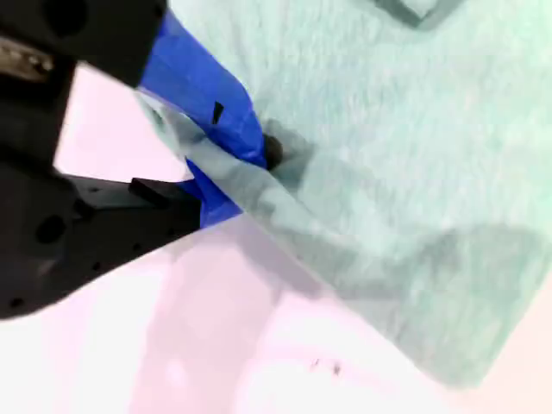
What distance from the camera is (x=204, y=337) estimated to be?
153 millimetres

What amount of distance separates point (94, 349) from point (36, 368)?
0.197 feet

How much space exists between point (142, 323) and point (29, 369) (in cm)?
11.1

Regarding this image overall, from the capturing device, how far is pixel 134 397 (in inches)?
6.83

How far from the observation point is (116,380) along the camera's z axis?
0.179 meters

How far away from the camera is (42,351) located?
208mm

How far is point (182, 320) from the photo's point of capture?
0.523ft

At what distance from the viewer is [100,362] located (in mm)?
185

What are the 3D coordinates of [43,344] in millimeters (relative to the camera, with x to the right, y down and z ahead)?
(-145, 82, 208)

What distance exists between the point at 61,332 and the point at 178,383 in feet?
0.300

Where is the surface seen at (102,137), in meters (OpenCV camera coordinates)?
(-0.095, -0.040, 0.183)

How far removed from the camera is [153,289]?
0.167 meters

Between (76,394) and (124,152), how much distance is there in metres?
0.143

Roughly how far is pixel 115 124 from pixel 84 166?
0.103ft

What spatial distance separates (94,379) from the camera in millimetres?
187

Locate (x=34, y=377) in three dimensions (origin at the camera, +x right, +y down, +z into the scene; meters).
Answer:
(-0.154, 0.105, 0.213)

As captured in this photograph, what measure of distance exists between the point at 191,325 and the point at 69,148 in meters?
0.127

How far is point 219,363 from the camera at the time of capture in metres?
0.149
